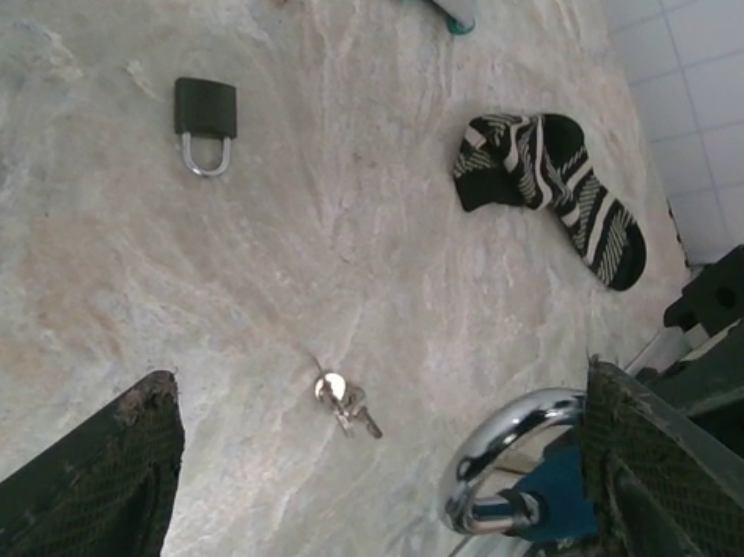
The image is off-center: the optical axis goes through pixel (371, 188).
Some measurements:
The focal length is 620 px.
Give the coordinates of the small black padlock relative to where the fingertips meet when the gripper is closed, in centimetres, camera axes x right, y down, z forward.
[-8.7, -7.7, 21.9]
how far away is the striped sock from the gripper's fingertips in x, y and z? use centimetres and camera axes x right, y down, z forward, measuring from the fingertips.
[10.6, -5.3, 35.7]
